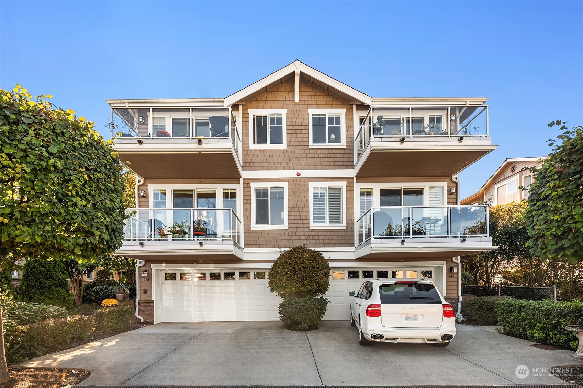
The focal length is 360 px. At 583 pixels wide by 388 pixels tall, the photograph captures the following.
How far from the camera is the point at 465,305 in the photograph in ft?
40.0

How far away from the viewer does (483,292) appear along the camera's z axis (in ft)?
48.0

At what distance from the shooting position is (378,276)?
12953 millimetres

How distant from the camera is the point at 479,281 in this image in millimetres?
17109

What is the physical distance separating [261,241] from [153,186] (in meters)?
4.39

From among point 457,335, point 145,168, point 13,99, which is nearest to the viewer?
point 13,99

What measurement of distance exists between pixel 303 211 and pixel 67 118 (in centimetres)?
836

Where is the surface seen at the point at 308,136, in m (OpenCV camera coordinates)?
(0.62, -2.12, 13.11)

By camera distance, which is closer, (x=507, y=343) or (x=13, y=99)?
(x=13, y=99)

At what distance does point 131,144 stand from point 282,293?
6.41 meters

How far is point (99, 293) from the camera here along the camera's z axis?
55.4ft

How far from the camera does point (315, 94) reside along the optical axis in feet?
43.8

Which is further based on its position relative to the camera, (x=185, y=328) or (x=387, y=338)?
(x=185, y=328)

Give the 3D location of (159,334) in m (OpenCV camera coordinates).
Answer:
(-3.82, 4.08, 10.29)

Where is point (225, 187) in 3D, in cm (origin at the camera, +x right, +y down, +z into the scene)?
(-240, -25, 1294)

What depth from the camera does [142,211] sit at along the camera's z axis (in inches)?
428

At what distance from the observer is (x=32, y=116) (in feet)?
17.0

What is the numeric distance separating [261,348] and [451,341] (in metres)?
4.74

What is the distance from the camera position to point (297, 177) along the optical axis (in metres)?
12.9

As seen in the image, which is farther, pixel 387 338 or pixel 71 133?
pixel 387 338

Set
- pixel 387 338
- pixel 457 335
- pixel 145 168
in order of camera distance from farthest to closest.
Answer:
pixel 145 168, pixel 457 335, pixel 387 338

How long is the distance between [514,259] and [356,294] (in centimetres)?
1037

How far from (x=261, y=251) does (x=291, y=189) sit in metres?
2.46
